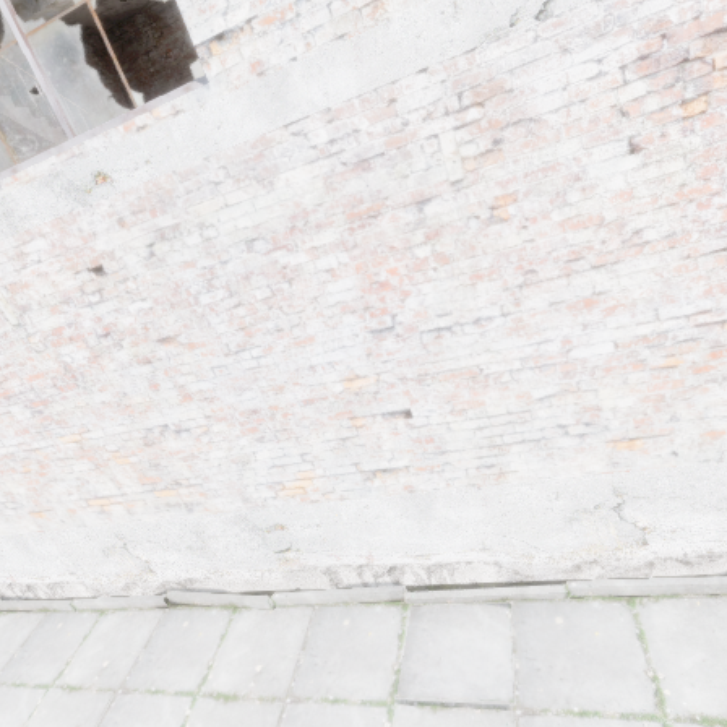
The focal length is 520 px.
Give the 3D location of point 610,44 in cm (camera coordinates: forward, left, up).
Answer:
(295, -133, 173)

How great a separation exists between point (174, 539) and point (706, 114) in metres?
5.95

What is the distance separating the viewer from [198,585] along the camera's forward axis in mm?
6079

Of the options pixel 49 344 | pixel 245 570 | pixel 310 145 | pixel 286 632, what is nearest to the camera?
pixel 310 145

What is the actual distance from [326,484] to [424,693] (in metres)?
1.90

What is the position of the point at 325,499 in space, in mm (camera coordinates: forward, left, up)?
(4992, 387, -1320)

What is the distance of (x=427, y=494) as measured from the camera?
4.71 m

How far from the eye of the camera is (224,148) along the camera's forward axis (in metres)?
3.59

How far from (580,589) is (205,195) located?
178 inches

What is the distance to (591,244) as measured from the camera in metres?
3.45

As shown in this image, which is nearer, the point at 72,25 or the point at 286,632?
the point at 286,632

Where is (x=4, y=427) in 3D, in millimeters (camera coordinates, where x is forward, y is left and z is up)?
(5427, 3929, -703)

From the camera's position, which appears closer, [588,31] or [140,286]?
[588,31]

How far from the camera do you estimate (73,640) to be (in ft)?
20.0

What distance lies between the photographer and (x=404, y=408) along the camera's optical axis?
432 cm

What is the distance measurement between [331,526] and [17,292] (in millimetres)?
3661

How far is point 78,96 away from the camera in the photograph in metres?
10.9

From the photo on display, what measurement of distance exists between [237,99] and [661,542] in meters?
4.76

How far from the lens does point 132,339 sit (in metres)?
4.53

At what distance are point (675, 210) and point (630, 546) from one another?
2828mm

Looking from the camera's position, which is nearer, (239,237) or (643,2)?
(643,2)

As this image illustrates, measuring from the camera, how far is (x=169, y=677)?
5.19 metres

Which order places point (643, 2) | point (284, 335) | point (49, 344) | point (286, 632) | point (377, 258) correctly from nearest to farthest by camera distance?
1. point (643, 2)
2. point (377, 258)
3. point (284, 335)
4. point (49, 344)
5. point (286, 632)
